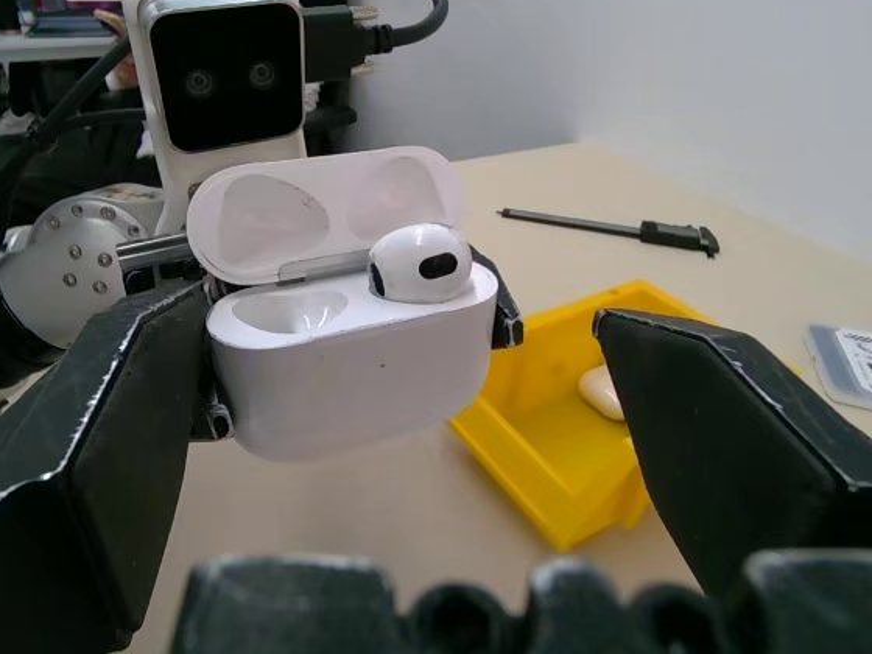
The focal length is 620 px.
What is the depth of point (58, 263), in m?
0.248
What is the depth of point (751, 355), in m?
0.071
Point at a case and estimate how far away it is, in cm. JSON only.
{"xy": [327, 366], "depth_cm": 10.2}
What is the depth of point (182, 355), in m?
0.083
